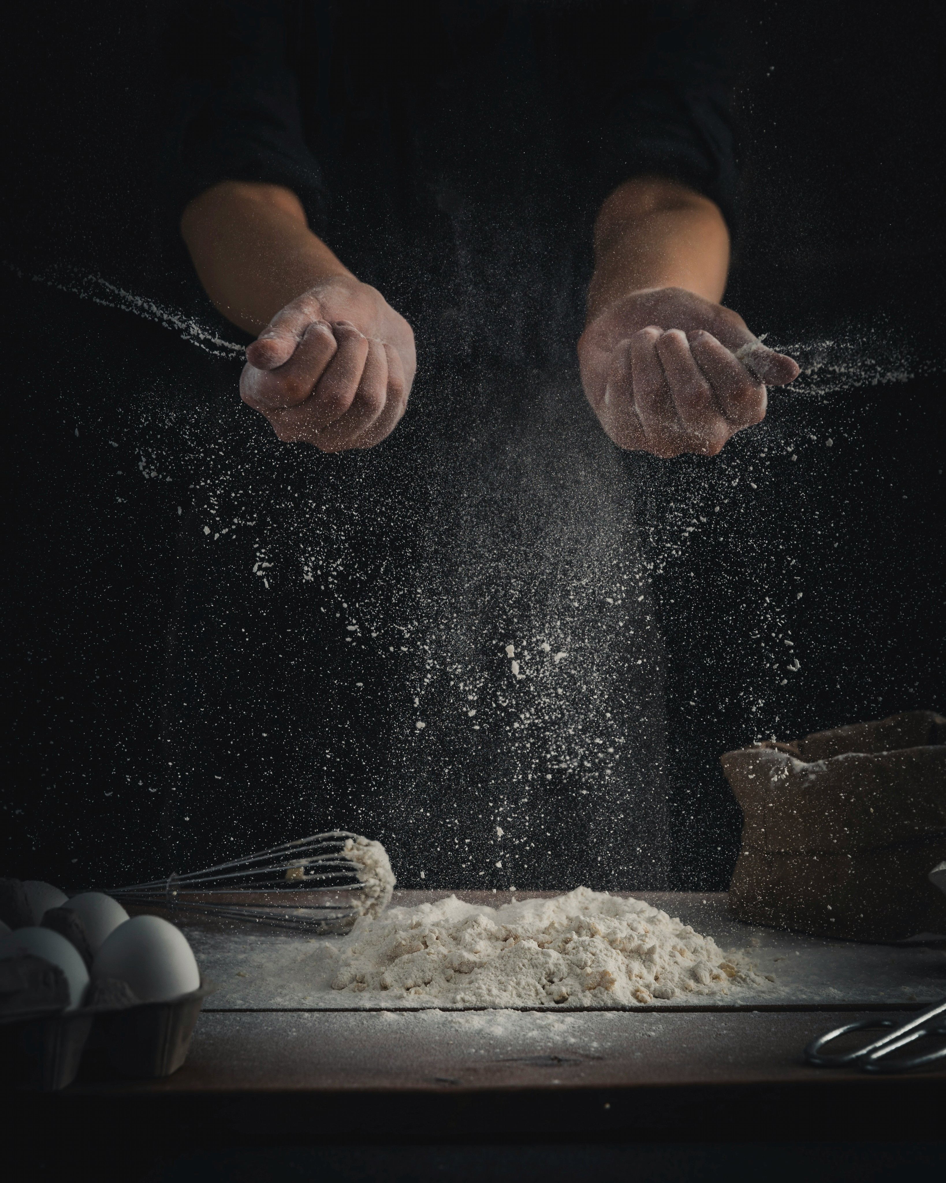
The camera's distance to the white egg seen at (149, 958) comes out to 0.582 meters.
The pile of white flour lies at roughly 0.682 meters from the camera.
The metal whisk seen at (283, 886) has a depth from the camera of 0.946 meters.
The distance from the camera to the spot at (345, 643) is 0.945 meters.
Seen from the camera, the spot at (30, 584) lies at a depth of 0.887 meters.
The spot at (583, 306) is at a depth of 0.949 meters.
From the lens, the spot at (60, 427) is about 0.898 meters away.
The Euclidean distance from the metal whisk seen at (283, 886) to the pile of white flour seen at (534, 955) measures 0.307 meters.
